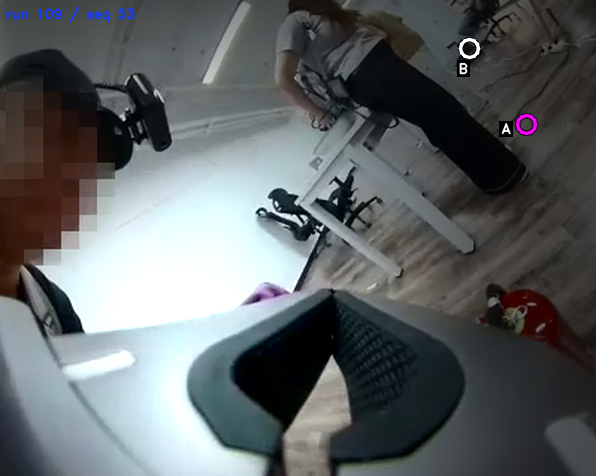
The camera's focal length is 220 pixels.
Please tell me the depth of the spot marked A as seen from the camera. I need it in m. Approximately 0.75 m.
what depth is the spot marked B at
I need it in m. Approximately 2.16 m.
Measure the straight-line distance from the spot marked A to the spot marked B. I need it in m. Approximately 3.19 m.
